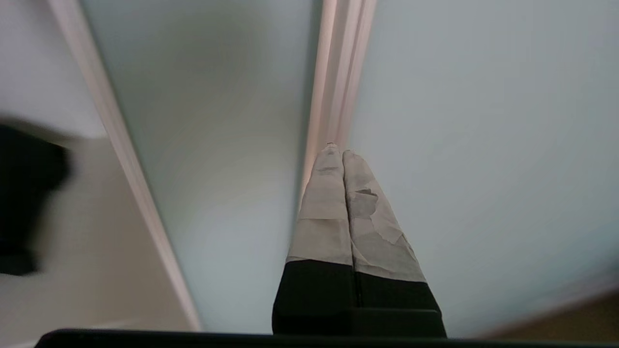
How far into the scene is point (31, 255), counting from the camera? 519mm
How far into the scene is point (37, 276), counting from the camera? 502mm
How far into the scene is point (581, 321), counting from the camera? 1134mm
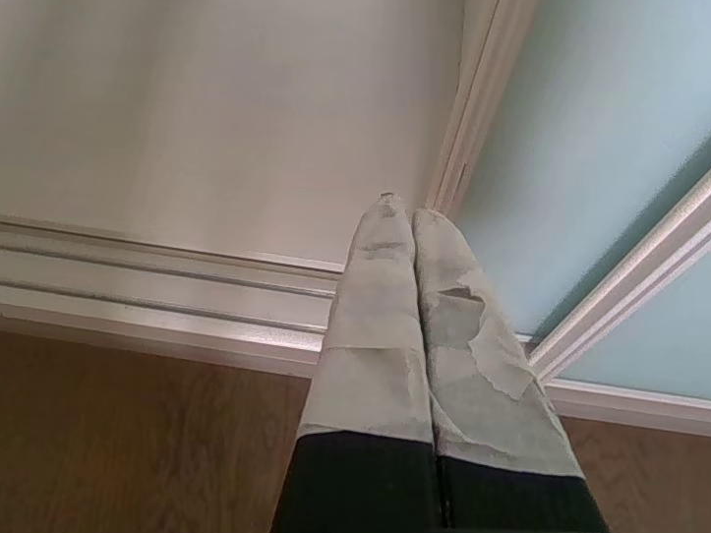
How far into the scene is point (14, 328), counting from the camera? 678mm
How far into the scene is point (536, 218), counting from the camera? 425mm
How far into the scene is point (289, 409), counting from the camera? 672mm
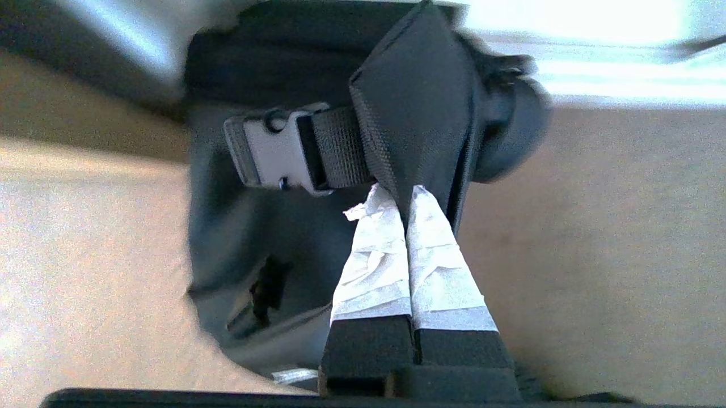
How far into the scene is point (702, 301), counting from the camera? 815mm
How far into the scene is point (701, 308), counting from the camera? 814mm
How far into the scene is point (516, 296), counting from the camera? 738mm
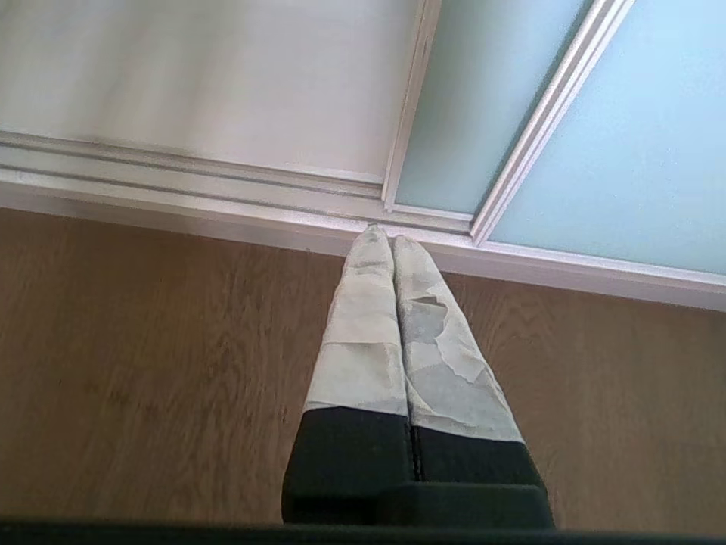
How far into the scene is point (320, 236), counting from the camera? 732mm
How far into the scene is point (295, 50), counting from the camera? 831mm
How far into the scene is point (577, 294), counting from the camera? 778mm
